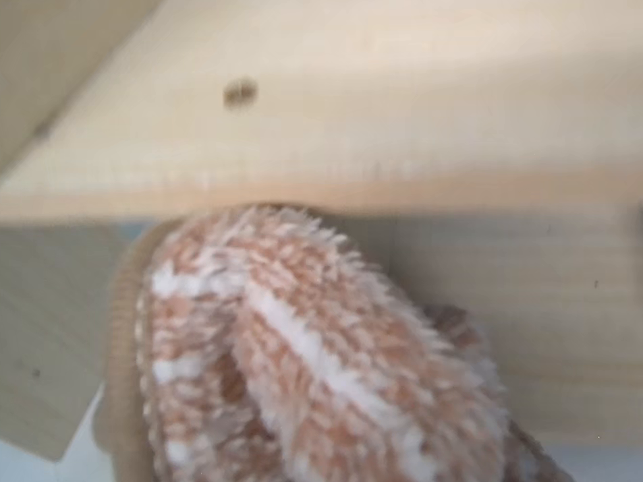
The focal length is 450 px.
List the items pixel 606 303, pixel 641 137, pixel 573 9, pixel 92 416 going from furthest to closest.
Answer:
pixel 92 416 > pixel 606 303 > pixel 573 9 > pixel 641 137

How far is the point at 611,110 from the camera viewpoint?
0.07m

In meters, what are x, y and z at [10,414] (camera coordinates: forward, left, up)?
(0.323, 0.186, -0.095)

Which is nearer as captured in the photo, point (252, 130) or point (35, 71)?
point (252, 130)

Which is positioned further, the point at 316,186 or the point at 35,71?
the point at 35,71

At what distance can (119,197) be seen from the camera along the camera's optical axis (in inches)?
3.82

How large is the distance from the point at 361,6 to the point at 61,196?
83 millimetres

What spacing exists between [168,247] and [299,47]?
5.7cm

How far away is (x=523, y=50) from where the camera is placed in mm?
89

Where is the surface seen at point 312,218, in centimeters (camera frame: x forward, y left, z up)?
(8.3, 0.1, 0.4)

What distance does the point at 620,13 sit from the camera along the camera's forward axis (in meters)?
0.09

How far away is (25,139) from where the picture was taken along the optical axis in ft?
0.38

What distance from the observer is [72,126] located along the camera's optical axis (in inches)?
4.62

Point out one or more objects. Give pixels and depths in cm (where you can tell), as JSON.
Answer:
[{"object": "bookshelf", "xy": [442, 37], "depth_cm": 9.9}, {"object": "cloth", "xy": [301, 368]}]

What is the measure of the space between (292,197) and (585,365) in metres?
0.16

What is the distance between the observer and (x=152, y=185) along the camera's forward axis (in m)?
0.09

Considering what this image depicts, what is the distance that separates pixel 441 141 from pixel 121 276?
2.45 inches

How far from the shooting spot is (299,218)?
0.265 ft
